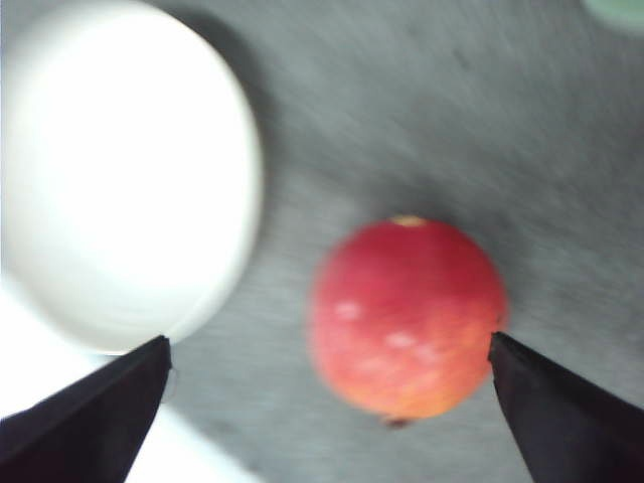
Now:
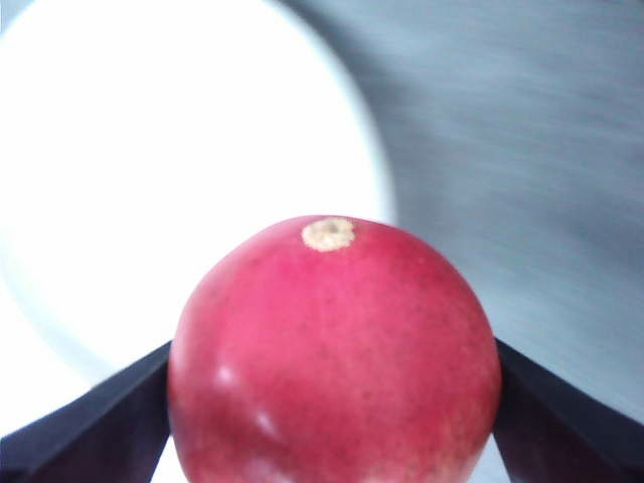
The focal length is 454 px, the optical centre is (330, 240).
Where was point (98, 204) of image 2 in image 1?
[63, 194]
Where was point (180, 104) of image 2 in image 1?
[110, 102]
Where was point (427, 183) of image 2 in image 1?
[288, 117]
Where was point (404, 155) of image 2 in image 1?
[267, 100]
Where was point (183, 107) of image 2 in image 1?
[112, 104]
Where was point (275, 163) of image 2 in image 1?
[178, 129]
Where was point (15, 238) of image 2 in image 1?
[7, 231]
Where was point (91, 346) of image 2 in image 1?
[64, 309]
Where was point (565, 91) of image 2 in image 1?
[366, 20]
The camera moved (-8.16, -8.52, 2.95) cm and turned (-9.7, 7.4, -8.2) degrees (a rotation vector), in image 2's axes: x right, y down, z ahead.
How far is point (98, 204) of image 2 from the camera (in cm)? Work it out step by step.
Same point in image 1: (63, 194)
Lens distortion: small
Without the rotation = (63, 194) rotated by (9.7, -7.4, 8.2) degrees = (-20, 58)
Parallax in y = 58 - 204 = -146 px
Pixels from centre = 58 - 240 = -182 px
Depth = (focal length * move down - pixels from centre * move ahead) / parallax = (454 * (-8.52) - (-182) * 2.95) / (-146) = (-3868.08 - (-536.9)) / (-146) = -3331.18 / (-146) = 22.8 cm
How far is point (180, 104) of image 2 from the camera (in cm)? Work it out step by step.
Same point in image 1: (110, 102)
Lens distortion: small
Without the rotation = (110, 102) rotated by (9.7, -7.4, 8.2) degrees = (43, -43)
Parallax in y = -43 - 104 = -147 px
Pixels from centre = -43 - 240 = -283 px
Depth = (focal length * move down - pixels from centre * move ahead) / parallax = (454 * (-8.52) - (-283) * 2.95) / (-147) = (-3868.08 - (-834.85)) / (-147) = -3033.23 / (-147) = 20.6 cm
